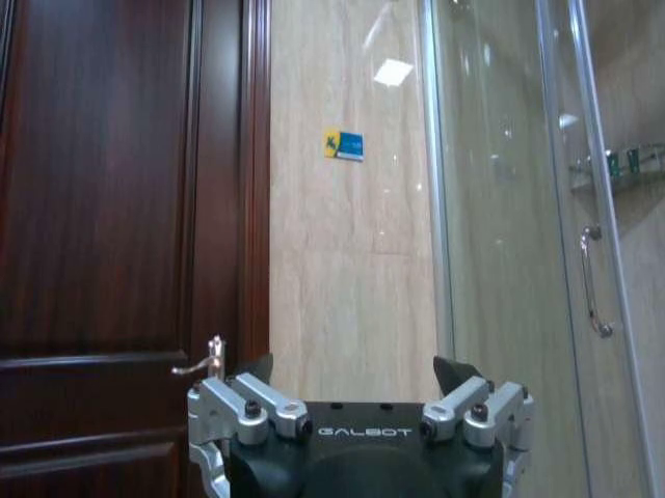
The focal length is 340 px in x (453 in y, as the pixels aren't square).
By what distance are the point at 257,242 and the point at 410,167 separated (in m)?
0.518

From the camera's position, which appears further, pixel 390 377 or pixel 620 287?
pixel 390 377

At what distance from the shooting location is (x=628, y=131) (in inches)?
54.46

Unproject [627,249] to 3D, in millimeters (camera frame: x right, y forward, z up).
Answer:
(1162, 1344, 10)

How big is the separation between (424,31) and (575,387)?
932mm

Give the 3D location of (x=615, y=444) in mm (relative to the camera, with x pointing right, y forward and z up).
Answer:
(504, 607, -260)

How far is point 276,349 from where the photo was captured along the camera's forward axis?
87.2cm

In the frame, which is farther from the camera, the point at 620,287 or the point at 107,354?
the point at 107,354

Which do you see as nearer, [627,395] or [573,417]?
[627,395]

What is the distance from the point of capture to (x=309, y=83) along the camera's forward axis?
100.6 centimetres

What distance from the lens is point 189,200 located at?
3.095 feet

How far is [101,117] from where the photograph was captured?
90.8 cm

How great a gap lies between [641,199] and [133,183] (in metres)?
1.795

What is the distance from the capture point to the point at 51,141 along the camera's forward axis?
86.2 centimetres

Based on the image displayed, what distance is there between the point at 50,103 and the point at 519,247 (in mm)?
1217

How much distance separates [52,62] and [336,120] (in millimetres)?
763

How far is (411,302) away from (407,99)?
501 mm

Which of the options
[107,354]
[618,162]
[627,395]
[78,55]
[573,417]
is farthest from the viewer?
[618,162]

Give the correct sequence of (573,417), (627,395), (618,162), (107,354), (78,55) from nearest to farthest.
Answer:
(627,395), (573,417), (107,354), (78,55), (618,162)

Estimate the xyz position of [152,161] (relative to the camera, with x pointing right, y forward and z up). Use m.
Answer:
(-0.509, 0.932, 0.190)

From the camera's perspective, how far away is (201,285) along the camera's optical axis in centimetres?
92.2

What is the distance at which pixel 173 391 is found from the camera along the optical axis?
87.2 cm

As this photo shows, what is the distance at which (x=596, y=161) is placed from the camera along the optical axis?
66.8 centimetres
